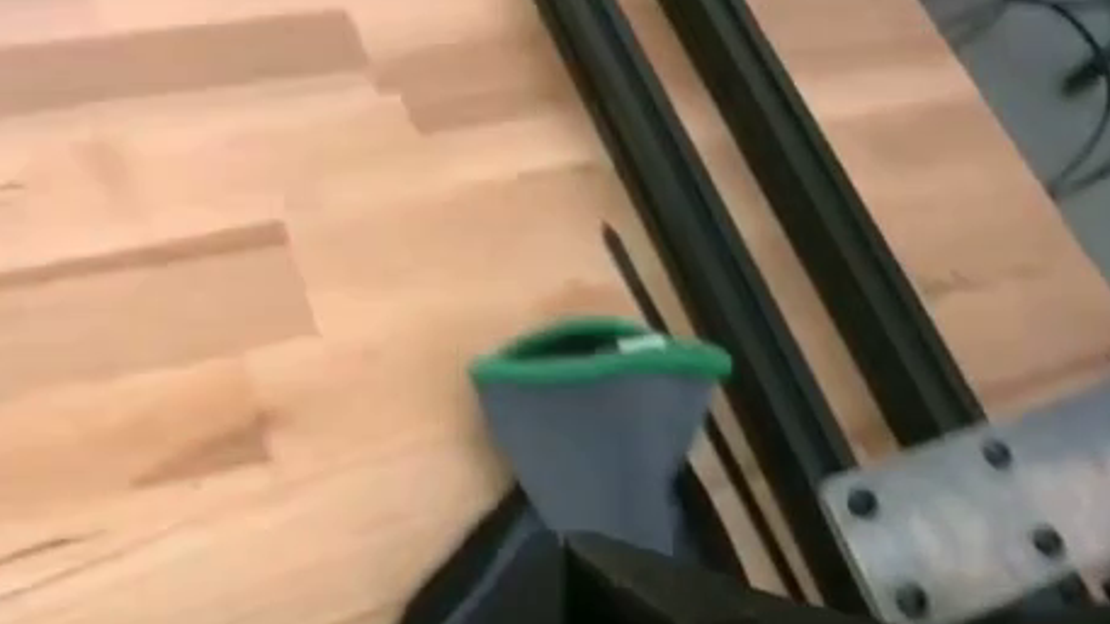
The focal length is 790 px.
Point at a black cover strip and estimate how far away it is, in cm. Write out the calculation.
Position in the image: (929, 401)
Edges: (782, 223), (849, 185)
Span in the image = sqrt((849 - 782)**2 + (223 - 185)**2) = 77 px
Physical span ~ 2.6 cm
Distance = focal length * physical span / span in the image = 790 * 2.6 / 77 = 26.7 cm
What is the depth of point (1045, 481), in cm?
25.0
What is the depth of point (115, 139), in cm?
25.8
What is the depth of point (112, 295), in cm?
23.9
